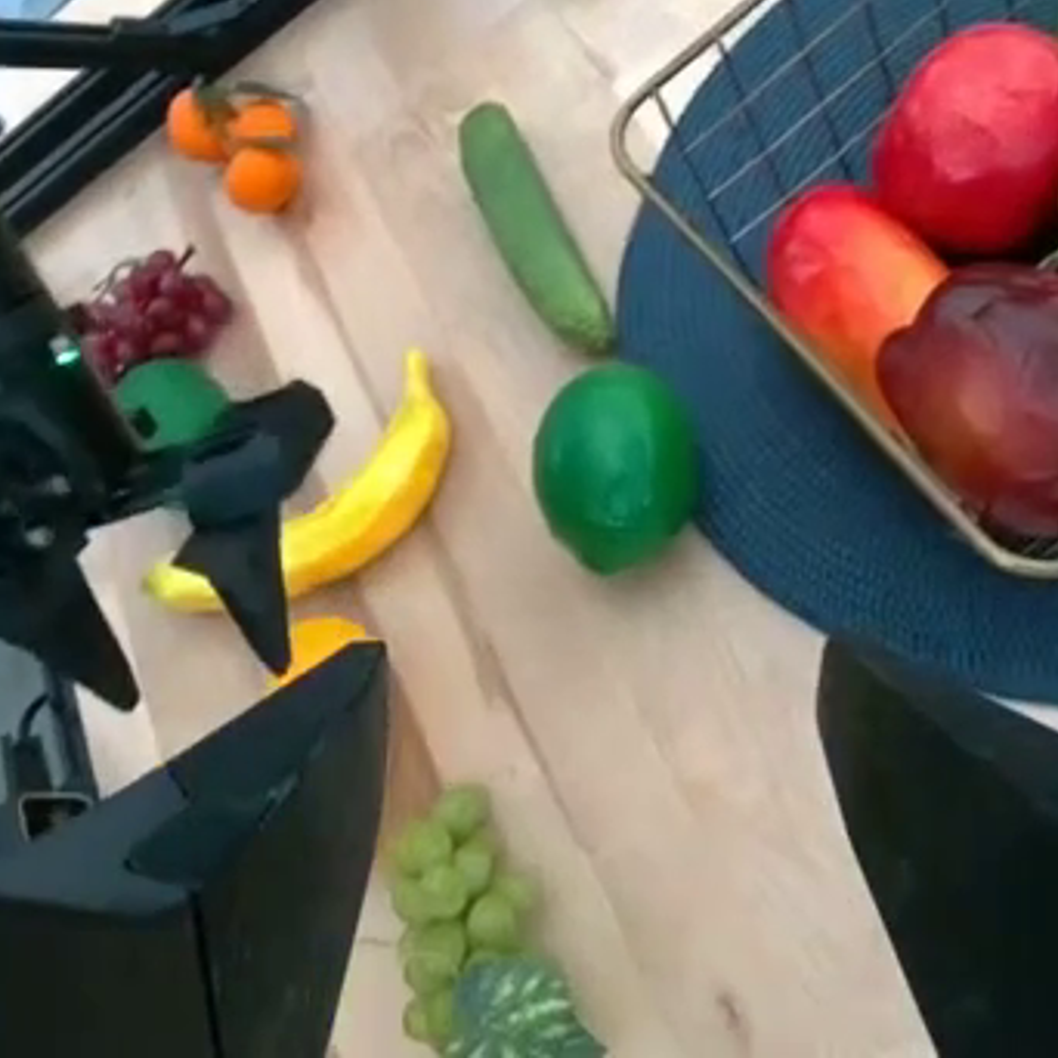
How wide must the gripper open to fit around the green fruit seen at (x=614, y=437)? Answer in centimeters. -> Approximately 6.7 centimeters.
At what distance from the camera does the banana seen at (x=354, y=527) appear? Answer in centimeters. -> It's roughly 46.8 centimeters from the lens.
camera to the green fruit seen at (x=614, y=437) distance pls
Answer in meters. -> The camera is 0.394 meters from the green fruit seen at (x=614, y=437).
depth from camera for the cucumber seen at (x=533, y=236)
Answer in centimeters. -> It's roughly 47.5 centimeters from the lens.
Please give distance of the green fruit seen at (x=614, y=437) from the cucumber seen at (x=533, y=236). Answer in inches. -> Looks like 5.2 inches.
